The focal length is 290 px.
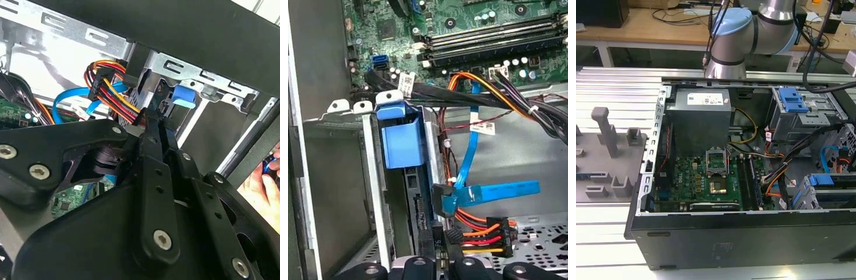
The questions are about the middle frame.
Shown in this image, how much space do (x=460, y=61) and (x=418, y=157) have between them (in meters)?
0.155

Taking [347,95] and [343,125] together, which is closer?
[343,125]

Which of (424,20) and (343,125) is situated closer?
(343,125)

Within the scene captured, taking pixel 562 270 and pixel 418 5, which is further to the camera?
pixel 418 5

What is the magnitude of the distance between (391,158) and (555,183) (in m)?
0.215

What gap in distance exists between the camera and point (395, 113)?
0.565 ft

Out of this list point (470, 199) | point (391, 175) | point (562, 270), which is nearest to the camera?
point (470, 199)

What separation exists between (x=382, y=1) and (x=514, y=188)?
0.264 meters

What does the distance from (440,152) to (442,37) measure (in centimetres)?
13.6

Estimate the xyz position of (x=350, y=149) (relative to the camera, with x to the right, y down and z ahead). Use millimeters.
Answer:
(-83, 10, 309)

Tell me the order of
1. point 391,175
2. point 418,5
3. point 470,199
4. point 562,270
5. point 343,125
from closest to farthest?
point 470,199
point 391,175
point 562,270
point 343,125
point 418,5

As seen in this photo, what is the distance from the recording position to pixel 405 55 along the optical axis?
1.035 feet

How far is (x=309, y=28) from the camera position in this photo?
0.229 meters

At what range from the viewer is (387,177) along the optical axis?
0.183 m

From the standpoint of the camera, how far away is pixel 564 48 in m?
0.296

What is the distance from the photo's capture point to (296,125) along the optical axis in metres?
0.176

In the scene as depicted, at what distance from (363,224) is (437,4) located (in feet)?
0.827

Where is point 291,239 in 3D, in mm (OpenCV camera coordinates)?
(-81, 59, 170)

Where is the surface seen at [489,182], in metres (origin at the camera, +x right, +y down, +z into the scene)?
(0.068, 0.047, 0.326)

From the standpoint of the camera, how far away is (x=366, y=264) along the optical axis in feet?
0.363

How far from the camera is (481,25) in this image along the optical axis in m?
0.307

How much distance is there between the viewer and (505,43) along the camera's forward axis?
0.967ft

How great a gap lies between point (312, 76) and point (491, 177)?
0.213 meters
